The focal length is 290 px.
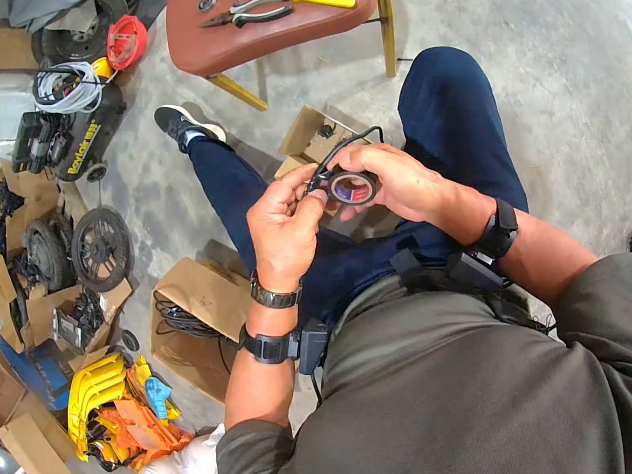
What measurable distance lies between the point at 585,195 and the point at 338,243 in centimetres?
86.0

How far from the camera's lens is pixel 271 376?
12.42 inches

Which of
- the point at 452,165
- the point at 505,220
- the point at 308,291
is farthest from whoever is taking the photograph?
the point at 308,291

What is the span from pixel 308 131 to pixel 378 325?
0.58m

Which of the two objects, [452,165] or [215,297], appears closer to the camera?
[452,165]

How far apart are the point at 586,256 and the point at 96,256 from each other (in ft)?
5.26

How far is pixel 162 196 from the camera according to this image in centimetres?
102.9

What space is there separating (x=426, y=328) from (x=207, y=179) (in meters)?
0.65

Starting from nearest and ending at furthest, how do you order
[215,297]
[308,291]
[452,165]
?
[452,165], [308,291], [215,297]

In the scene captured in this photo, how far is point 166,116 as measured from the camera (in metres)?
0.78

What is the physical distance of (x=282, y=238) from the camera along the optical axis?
27.7 centimetres

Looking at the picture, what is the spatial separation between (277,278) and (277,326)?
0.06m

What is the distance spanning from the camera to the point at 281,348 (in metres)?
0.31

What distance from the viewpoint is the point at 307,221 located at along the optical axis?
283 millimetres

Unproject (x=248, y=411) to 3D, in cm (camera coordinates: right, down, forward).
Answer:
(-8.6, 21.6, 30.2)

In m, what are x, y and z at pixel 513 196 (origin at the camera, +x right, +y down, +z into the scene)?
(0.270, -0.057, 0.322)

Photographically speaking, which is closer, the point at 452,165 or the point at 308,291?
the point at 452,165

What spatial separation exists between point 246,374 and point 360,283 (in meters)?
0.21

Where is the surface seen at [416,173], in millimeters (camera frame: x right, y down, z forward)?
(98, -63, 264)

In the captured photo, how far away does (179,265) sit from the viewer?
0.80 meters

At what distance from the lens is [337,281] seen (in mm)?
460

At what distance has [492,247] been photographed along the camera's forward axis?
0.865 ft
